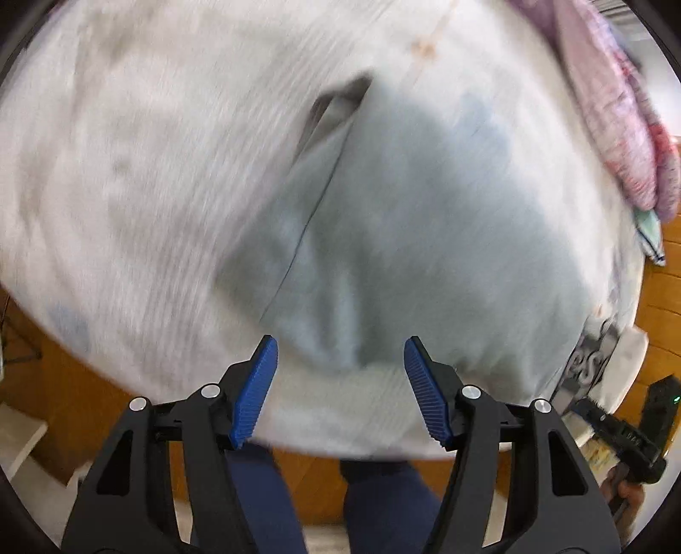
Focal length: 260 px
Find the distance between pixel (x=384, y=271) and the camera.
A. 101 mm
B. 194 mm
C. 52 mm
B.
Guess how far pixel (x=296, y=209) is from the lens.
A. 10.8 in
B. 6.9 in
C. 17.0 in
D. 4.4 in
B.
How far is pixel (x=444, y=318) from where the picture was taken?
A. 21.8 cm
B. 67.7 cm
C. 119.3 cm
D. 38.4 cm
A.
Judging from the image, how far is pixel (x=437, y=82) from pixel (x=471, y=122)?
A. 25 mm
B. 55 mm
B.
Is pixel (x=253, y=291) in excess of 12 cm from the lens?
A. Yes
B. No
A.
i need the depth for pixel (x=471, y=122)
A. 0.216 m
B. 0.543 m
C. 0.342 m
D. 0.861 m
A.
